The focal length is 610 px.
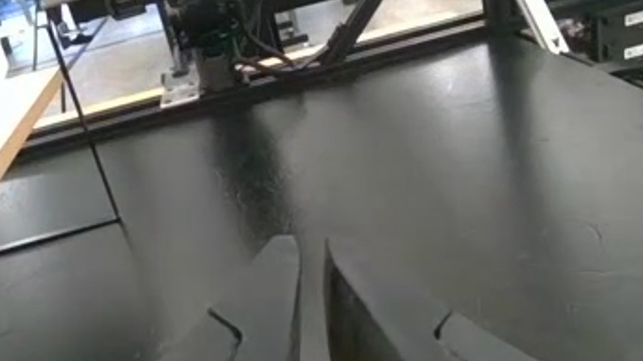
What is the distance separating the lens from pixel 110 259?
470 mm

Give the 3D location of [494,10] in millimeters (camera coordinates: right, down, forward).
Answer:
(215, -215, 778)

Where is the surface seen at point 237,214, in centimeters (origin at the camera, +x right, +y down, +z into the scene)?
(-7.1, 2.8, 49.7)

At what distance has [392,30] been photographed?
2.756 ft

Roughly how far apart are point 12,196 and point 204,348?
0.654m

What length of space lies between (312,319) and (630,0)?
0.678m

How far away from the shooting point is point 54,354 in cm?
37.7

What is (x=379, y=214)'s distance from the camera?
456 mm

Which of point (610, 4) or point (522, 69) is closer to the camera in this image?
point (522, 69)

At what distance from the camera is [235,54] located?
75.5 centimetres

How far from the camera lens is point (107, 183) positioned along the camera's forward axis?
1.871 feet

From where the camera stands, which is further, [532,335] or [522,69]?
[522,69]

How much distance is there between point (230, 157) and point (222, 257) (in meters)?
0.185

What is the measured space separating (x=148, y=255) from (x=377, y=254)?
18.1 centimetres

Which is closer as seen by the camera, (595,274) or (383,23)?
(595,274)

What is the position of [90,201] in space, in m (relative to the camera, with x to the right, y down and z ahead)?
(-0.228, 0.021, 0.574)

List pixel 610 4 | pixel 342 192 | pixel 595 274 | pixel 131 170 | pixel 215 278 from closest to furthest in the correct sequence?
1. pixel 595 274
2. pixel 215 278
3. pixel 342 192
4. pixel 131 170
5. pixel 610 4

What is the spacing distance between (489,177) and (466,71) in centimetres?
24.4

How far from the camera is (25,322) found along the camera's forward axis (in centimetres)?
41.5

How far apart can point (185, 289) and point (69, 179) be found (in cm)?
29.4

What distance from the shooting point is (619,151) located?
0.467 metres

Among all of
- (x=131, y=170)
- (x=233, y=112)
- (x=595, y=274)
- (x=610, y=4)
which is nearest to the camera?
(x=595, y=274)

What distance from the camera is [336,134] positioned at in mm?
603
